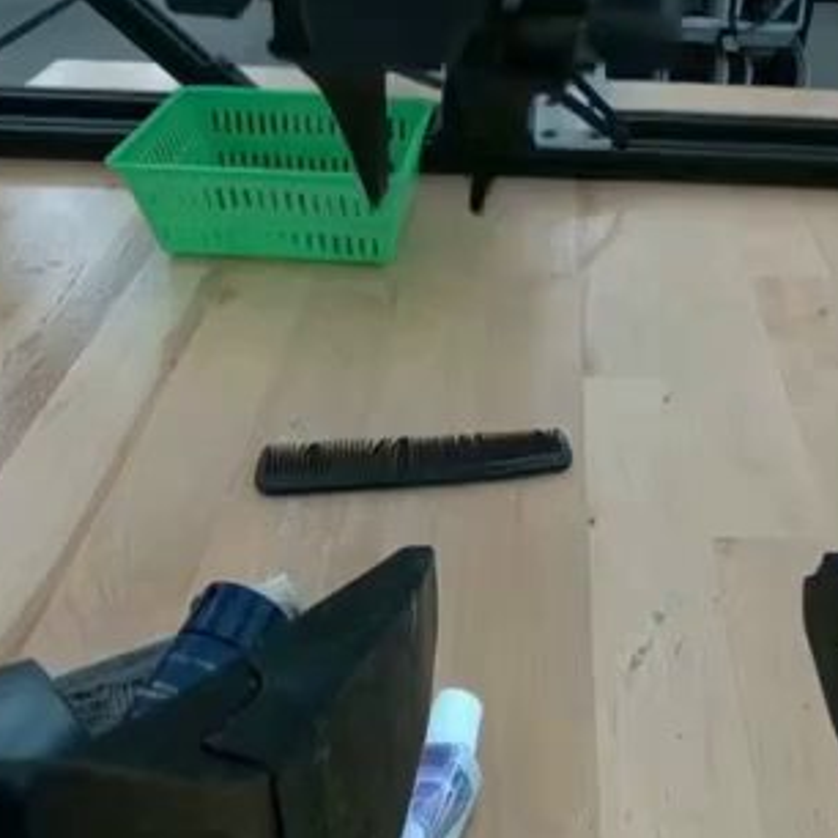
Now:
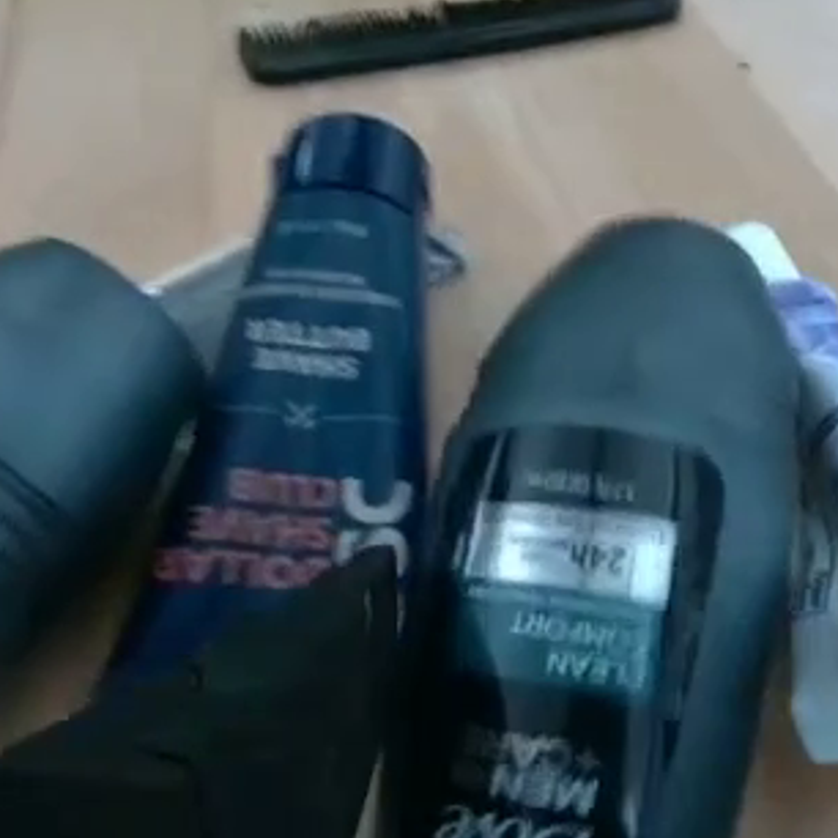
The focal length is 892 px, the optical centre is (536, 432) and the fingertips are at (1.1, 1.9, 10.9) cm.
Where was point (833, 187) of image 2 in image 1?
[591, 642]
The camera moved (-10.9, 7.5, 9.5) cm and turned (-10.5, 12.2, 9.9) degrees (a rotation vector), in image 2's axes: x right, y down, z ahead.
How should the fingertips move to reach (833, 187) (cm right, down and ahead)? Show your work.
Same point in image 1: (591, 642)
Lens distortion: small
Corrected for the turn = (591, 642) rotated by (10.5, -12.2, -9.9) degrees = (422, 480)
Parallax in x = 422 − 833 = -411 px
Pixels from centre = 422 − 536 = -114 px
Depth = (focal length × move right − pixels from centre × move ahead) ÷ parallax = (892 × (-10.9) − (-114) × 9.5) ÷ (-411) = (-9722.8 − (-1083)) ÷ (-411) = -8639.8 ÷ (-411) = 21.0 cm
Right of the camera = (x − centre x) × depth ÷ focal length = (833 − 536) × 21.0 ÷ 892 = 7.0 cm
Down from the camera = (y − centre y) × depth ÷ focal length = (187 − 432) × 21.0 ÷ 892 = -5.8 cm
Offset = (right, down, depth) − fingertips = (7.0, -5.8, 21.0) − (1.1, 1.9, 10.9) = (5.9, -7.7, 10.1) cm
Between the fingers? no
